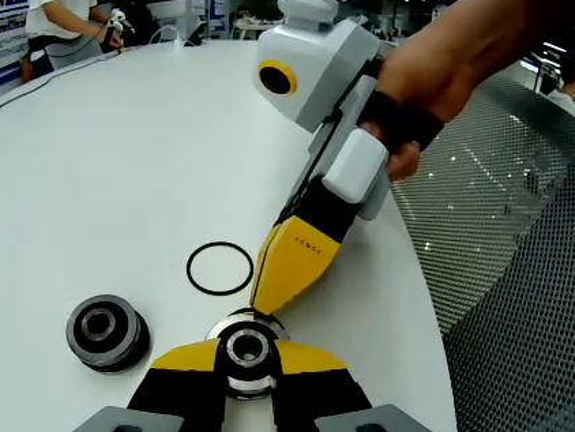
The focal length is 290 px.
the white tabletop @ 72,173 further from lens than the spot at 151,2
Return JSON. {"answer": false}
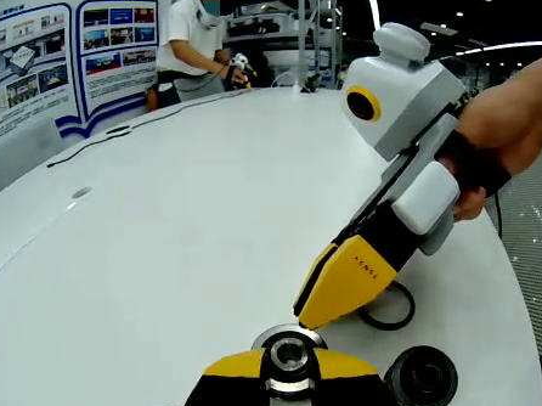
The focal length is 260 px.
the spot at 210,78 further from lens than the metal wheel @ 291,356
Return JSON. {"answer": true}
